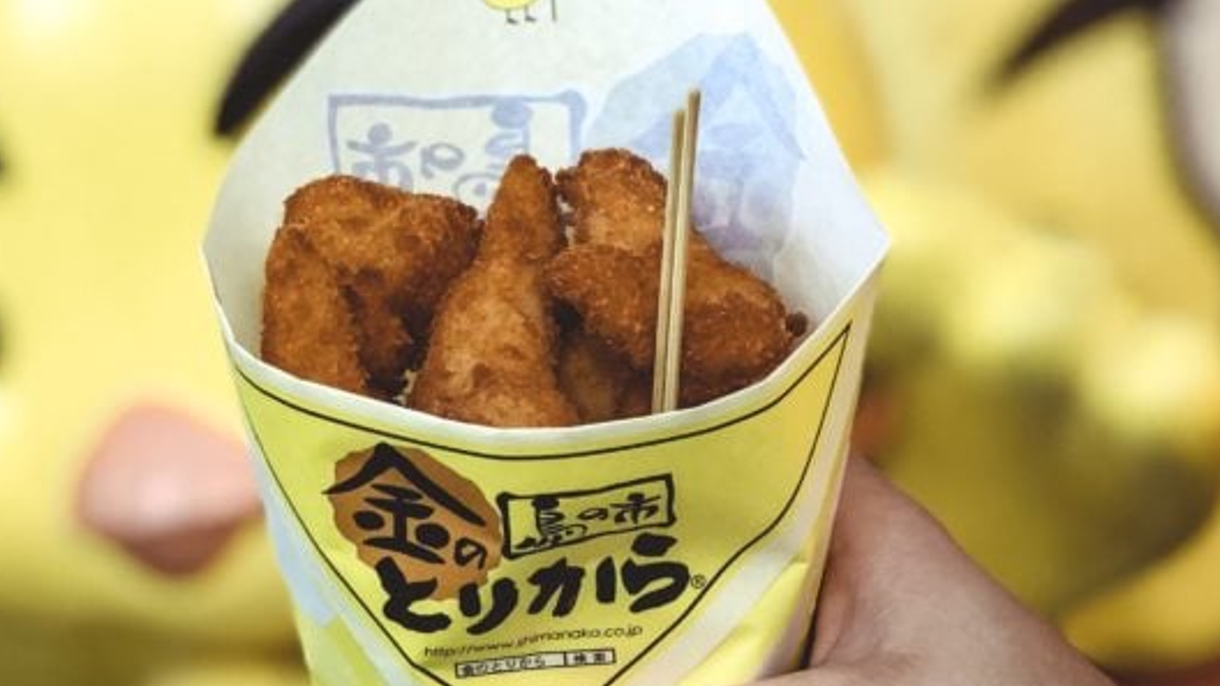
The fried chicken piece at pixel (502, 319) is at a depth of 18.9 in.
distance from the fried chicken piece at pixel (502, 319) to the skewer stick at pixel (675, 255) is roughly 1.4 in
